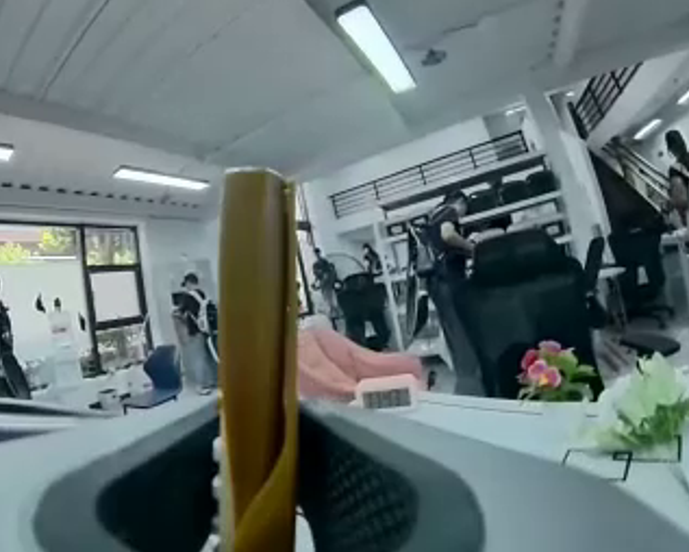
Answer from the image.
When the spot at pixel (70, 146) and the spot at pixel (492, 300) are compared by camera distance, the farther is the spot at pixel (70, 146).
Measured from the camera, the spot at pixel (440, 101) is 3.47 m away.
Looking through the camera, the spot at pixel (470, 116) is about 3.50 m away.
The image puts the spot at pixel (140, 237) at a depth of 4.18 m.
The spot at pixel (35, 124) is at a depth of 1.71 m.
